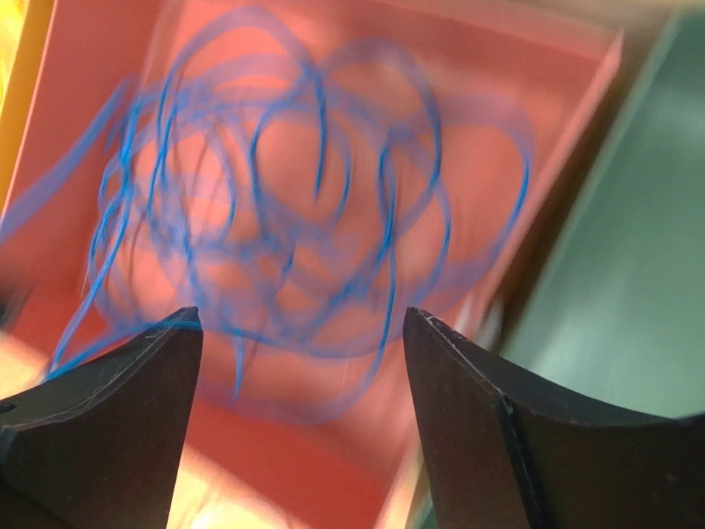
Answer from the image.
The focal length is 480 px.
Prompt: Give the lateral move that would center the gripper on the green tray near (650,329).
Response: 5.2 inches right

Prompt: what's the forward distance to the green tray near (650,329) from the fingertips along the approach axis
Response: 0.5 inches

